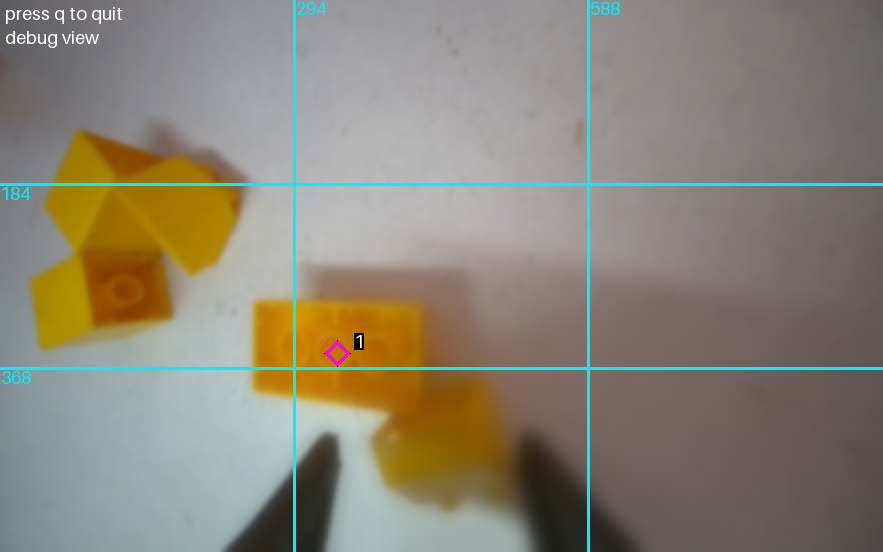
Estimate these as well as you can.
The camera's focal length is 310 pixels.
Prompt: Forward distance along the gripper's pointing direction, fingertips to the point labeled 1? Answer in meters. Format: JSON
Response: {"estimate_m": 0.022}

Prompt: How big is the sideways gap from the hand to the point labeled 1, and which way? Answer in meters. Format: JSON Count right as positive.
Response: {"right_m": -0.028}

